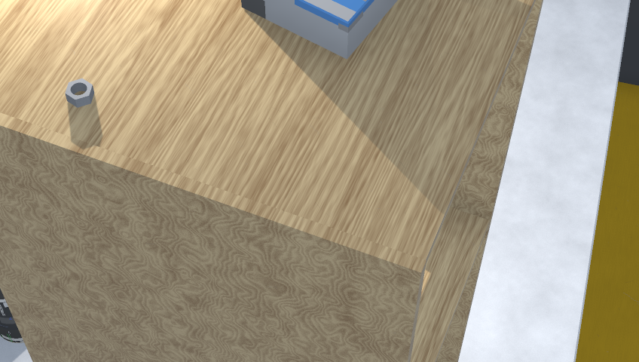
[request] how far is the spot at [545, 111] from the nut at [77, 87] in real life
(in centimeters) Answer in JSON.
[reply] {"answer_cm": 80.6}
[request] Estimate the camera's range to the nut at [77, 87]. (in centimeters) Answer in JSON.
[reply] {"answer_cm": 59.3}
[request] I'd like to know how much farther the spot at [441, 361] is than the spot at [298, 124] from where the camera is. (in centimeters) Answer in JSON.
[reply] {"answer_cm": 50.2}
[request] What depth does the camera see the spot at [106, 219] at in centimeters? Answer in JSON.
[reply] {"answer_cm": 61.6}
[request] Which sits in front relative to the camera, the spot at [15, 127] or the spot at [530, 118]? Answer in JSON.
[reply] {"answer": "spot at [15, 127]"}
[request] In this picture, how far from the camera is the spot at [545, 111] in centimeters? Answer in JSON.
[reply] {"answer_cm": 129.9}
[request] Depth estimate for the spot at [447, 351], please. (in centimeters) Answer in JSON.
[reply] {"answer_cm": 106.5}
